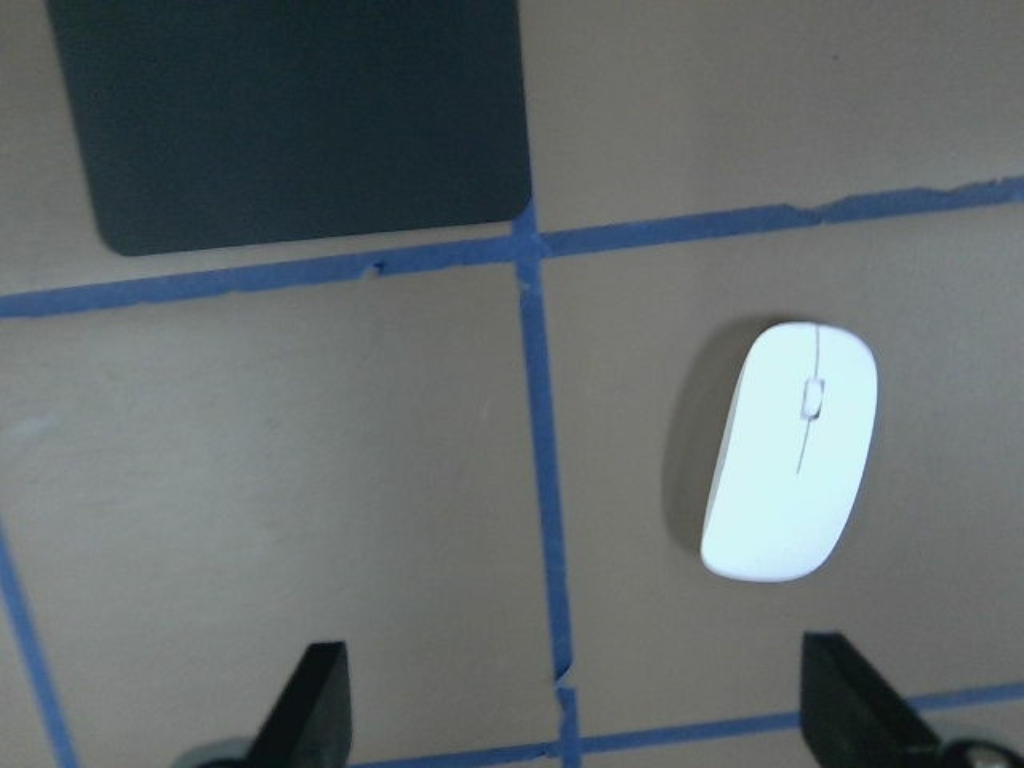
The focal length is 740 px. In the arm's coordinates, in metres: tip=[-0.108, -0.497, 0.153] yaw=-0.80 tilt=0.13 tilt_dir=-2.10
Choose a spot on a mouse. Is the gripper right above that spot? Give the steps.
Mouse: pixel (791, 464)
Where the gripper would land: (529, 433)
Offset right in the picture ~ 0.107 m
Offset up in the picture ~ -0.013 m
Picture right, in the arm's axes = (cos(yaw), sin(yaw)) = (cos(-0.80), sin(-0.80)) = (0.697, -0.717)
Picture up, in the arm's axes = (-sin(yaw), cos(yaw)) = (0.717, 0.697)
Move = offset right * picture right + offset up * picture up = 0.107 * (0.697, -0.717) + (-0.013) * (0.717, 0.697) = (0.065, -0.086) m
Goal = tip + move = (-0.108, -0.497) + (0.065, -0.086) = (-0.043, -0.583) m
Length of the move = sqrt(0.065**2 + (-0.086)**2) = 0.108 m
Lined up (within 0.02 m)? 0.108 >= 0.02, so no
